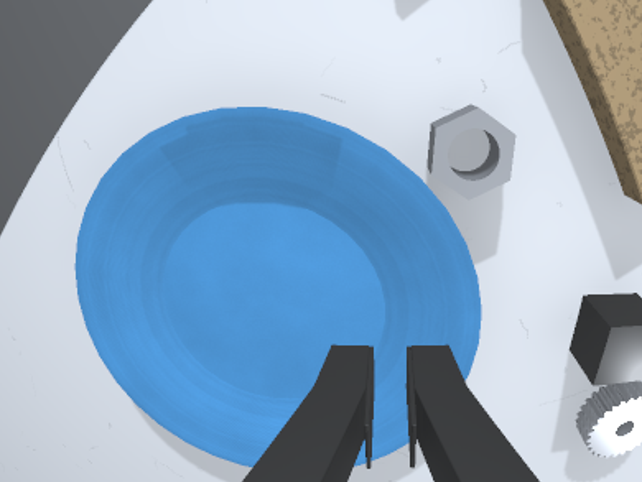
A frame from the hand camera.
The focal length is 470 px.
**Question:** Let me know the depth of the box at column 628, row 51. Use mm. Leave out the unit.
**Answer:** 143

**Question:** Depth reading at the nut at column 493, row 163 in mm? Leave out the unit.
**Answer:** 175

**Question:** Depth reading at the block at column 616, row 338 in mm? Leave out the unit.
**Answer:** 175

**Question:** In this picture, how far from the camera is the plate at column 267, row 273 in mm? Leave out the unit.
**Answer:** 212

